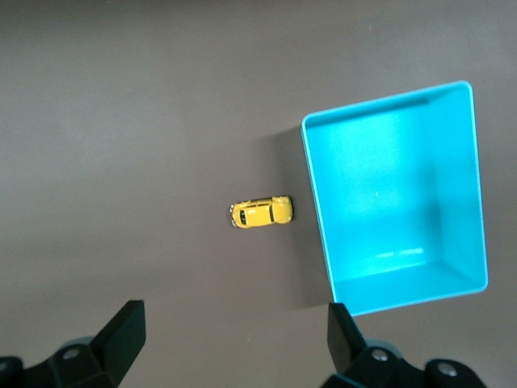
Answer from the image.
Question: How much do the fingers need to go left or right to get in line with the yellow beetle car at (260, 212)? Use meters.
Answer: right 0.014

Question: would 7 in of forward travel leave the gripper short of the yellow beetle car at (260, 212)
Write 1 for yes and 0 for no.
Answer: 1

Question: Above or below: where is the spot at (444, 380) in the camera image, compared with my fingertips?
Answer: below

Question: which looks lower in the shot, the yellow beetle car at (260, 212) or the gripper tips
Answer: the gripper tips

